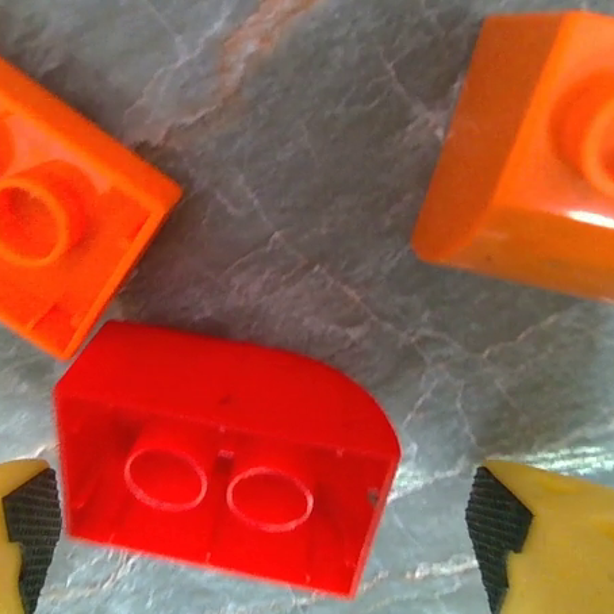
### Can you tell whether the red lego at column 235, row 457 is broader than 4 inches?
No

